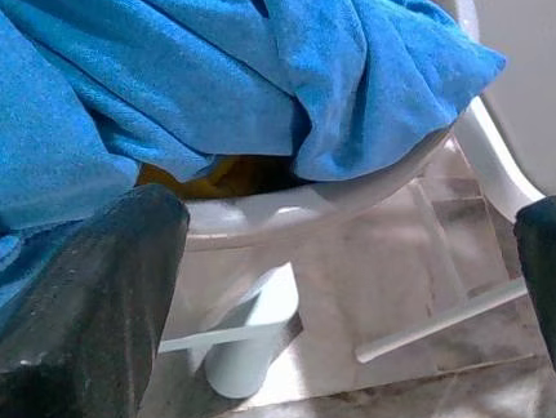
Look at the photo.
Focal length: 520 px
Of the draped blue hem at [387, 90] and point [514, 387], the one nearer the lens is the draped blue hem at [387, 90].
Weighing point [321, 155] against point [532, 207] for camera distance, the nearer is point [532, 207].
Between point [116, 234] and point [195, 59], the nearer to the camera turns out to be point [116, 234].
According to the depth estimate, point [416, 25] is 19 centimeters from the camera.
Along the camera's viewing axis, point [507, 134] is 49 centimeters out.
